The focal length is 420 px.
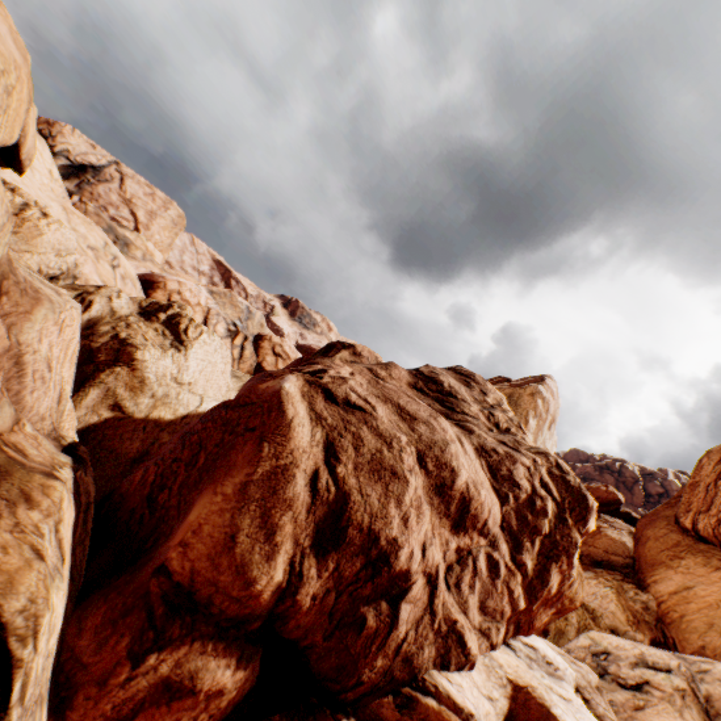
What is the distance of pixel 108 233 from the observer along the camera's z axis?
48670mm

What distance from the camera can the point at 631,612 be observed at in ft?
83.2

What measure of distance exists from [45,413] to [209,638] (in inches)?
300

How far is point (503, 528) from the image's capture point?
46.3 ft

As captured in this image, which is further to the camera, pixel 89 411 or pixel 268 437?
pixel 89 411

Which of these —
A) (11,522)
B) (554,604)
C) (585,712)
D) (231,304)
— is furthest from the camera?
(231,304)

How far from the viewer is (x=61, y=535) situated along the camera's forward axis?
25.6 feet

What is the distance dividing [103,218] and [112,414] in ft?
128

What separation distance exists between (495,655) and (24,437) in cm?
1335

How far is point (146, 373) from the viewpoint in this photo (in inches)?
764

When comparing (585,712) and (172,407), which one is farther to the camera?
(172,407)

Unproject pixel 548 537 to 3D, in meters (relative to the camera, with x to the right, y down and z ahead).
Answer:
(6.74, 6.36, 14.57)

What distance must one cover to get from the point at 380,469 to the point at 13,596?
25.4 feet

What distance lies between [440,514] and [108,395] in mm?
14885

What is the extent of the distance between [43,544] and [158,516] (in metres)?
3.90

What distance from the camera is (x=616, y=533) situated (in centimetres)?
3377

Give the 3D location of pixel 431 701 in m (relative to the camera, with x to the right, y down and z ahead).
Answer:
(1.63, 7.79, 9.34)

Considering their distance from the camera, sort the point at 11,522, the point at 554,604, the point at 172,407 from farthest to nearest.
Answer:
the point at 172,407
the point at 554,604
the point at 11,522

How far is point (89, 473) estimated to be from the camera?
1138 centimetres

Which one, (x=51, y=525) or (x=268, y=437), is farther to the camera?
(x=268, y=437)

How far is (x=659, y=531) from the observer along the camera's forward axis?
28.0 m

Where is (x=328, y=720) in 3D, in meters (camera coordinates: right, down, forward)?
(-0.69, 8.18, 9.44)

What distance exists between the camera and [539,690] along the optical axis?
10.6m
